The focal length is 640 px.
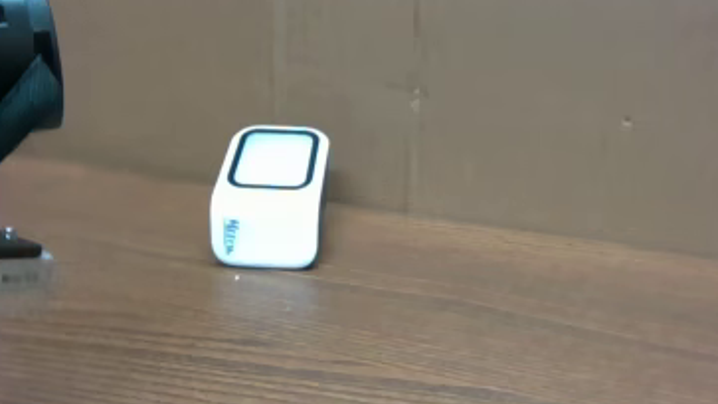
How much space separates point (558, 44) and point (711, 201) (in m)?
0.193

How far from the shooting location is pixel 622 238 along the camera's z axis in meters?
0.595

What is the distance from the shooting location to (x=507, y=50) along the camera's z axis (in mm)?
571

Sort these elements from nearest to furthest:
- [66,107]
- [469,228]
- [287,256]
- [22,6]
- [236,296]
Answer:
[22,6], [236,296], [287,256], [469,228], [66,107]

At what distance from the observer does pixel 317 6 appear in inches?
24.24

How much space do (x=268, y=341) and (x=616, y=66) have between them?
36.8cm

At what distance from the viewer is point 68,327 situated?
0.453 metres

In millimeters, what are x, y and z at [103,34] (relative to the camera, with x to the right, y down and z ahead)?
(-275, -180, 709)

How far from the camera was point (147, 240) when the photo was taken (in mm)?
586

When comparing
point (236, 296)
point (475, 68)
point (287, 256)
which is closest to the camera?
point (236, 296)

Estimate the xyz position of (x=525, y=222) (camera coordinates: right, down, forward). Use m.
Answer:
(0.162, 0.021, 0.622)

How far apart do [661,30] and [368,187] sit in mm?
303

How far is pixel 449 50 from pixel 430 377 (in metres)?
0.309

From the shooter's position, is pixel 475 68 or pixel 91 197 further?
pixel 91 197

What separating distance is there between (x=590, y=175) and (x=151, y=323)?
398 mm

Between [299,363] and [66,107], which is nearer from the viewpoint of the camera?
[299,363]

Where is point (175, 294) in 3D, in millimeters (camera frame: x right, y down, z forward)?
(-142, 72, 500)

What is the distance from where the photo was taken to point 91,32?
2.340 feet

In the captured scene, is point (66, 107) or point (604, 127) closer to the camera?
point (604, 127)

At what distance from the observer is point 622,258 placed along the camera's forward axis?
1.892ft

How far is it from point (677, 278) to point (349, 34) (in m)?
0.368

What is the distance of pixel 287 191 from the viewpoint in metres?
0.531

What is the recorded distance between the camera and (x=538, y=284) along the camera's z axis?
52.5 cm
